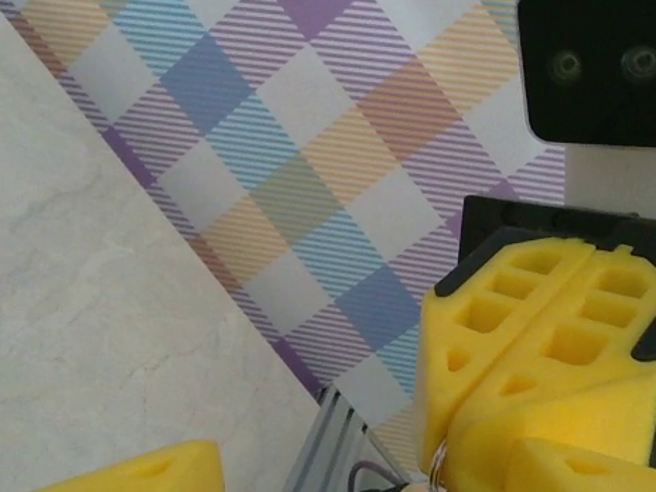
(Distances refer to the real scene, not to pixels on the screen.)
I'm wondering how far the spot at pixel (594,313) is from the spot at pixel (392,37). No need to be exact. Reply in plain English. Looks like 577 mm.
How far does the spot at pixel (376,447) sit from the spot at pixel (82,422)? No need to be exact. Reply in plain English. About 426 mm, straight-line.
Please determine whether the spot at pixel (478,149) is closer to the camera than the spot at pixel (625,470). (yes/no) no
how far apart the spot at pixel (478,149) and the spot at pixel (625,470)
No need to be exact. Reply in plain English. 596 mm or so.
